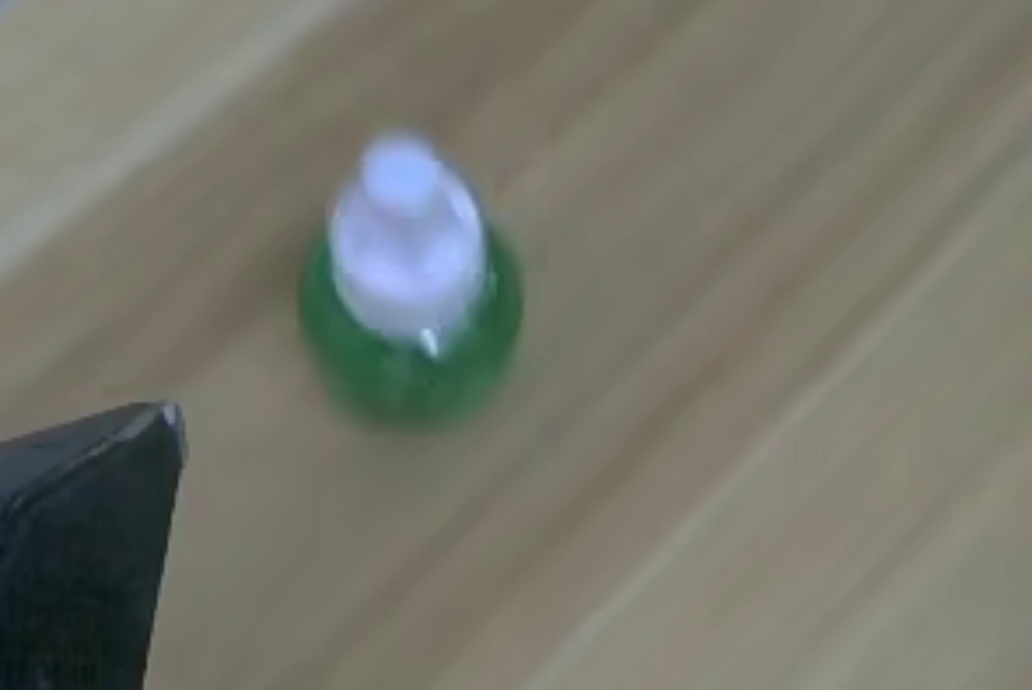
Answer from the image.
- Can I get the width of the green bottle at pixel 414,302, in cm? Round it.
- 5 cm.
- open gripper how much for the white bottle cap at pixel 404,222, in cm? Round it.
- 3 cm.
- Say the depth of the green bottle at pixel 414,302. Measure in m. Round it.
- 0.29 m.
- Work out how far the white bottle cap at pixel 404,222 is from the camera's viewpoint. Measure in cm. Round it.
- 27 cm.
